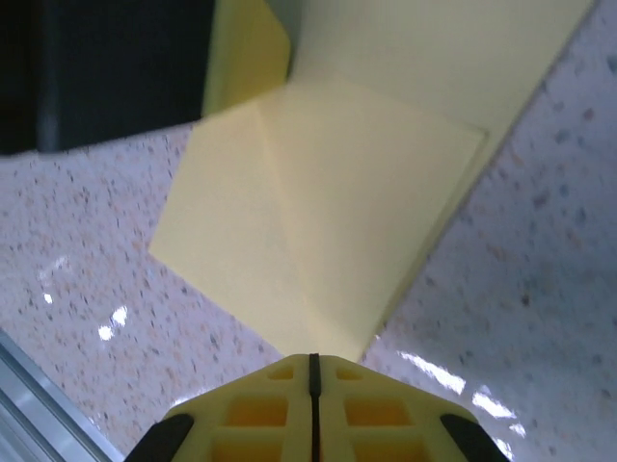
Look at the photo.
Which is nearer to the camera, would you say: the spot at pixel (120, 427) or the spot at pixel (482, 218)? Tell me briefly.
Looks like the spot at pixel (482, 218).
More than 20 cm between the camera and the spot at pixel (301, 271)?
No
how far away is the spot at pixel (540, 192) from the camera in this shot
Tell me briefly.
It's about 9.7 cm away.
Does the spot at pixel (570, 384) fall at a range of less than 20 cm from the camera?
Yes
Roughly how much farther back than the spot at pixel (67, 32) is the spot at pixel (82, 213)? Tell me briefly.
I'd say 10.1 cm.
